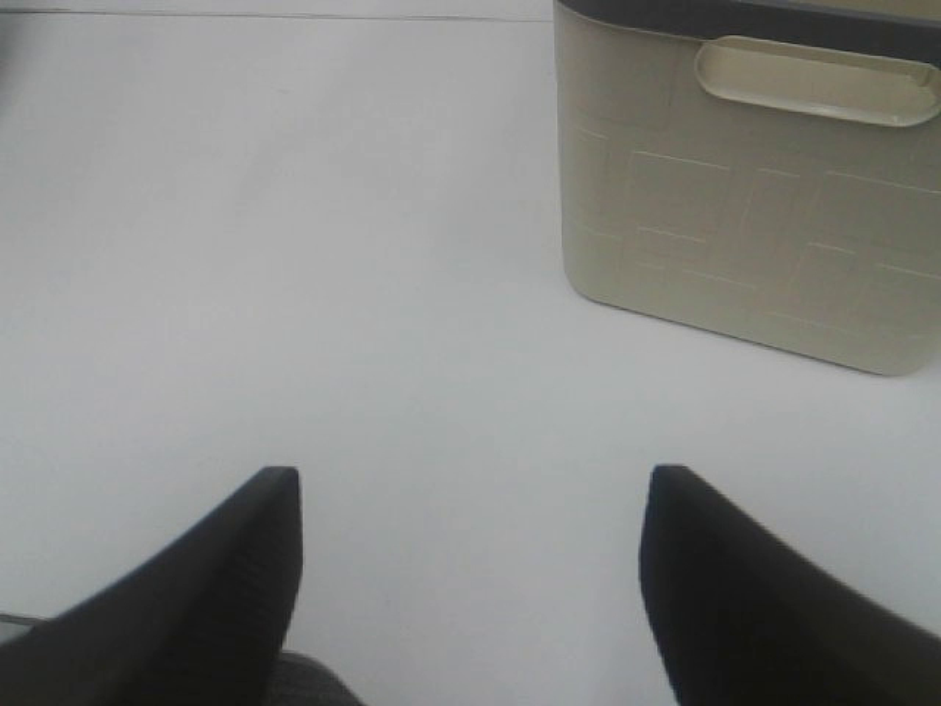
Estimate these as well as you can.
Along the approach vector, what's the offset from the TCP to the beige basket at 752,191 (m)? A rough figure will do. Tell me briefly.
0.24 m forward.
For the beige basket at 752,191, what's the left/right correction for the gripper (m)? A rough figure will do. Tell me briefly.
About 0.13 m right.
